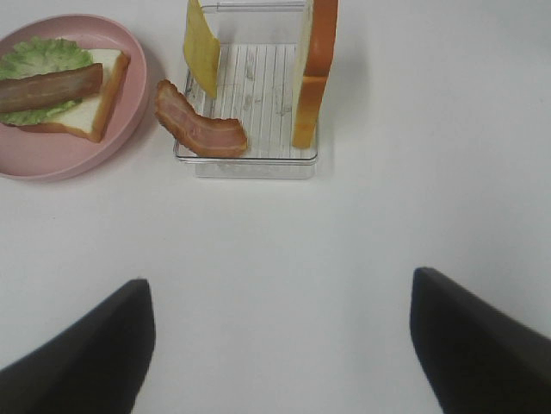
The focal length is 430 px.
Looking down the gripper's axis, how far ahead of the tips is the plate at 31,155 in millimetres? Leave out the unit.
341
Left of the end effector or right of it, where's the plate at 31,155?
left
